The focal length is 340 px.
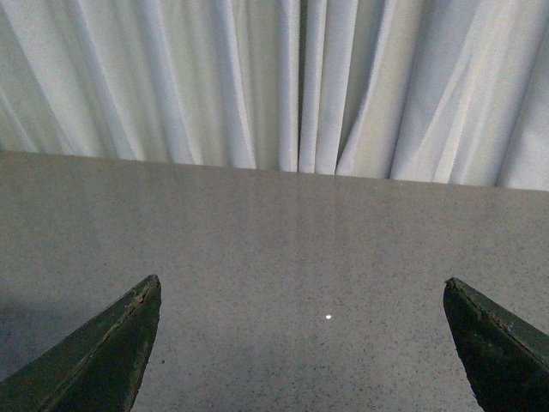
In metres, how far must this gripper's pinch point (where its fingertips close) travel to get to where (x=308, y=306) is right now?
0.308

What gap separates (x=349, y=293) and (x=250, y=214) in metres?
0.221

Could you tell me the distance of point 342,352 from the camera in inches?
13.46

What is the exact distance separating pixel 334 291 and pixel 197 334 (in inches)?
6.53

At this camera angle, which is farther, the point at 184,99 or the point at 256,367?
the point at 184,99

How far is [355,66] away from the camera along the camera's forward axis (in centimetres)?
54.2

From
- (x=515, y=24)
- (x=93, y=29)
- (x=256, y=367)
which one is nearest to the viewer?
(x=256, y=367)

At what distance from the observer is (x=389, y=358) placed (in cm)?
33.5

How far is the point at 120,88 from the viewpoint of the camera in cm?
67.6

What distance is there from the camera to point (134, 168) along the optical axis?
28.60 inches

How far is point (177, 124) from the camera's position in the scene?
0.686 meters

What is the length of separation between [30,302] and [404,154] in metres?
0.599

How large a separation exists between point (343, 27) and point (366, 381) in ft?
1.534

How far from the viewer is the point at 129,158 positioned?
76.5 centimetres

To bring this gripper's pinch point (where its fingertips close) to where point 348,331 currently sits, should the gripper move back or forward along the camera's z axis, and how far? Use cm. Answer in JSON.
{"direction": "forward", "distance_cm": 26.2}

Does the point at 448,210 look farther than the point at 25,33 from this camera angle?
No

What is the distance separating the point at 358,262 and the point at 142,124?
1.776 feet

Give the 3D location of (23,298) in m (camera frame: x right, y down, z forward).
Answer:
(-0.309, 0.108, 0.416)

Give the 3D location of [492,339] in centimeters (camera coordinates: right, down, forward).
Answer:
(5.1, 3.0, 7.9)

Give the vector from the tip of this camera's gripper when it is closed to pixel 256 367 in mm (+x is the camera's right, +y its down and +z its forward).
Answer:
(-26, 131, 230)

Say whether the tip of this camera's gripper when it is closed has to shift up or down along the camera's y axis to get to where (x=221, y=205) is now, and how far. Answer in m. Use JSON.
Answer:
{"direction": "up", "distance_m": 0.030}

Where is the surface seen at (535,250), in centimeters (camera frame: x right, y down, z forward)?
(35.8, 5.5, 46.4)

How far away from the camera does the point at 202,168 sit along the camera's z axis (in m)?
0.716

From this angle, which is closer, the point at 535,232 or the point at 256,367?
the point at 256,367

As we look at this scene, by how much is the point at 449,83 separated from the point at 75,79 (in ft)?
2.324

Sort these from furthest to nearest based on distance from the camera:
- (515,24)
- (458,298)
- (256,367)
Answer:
(515,24), (256,367), (458,298)

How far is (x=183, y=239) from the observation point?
0.507m
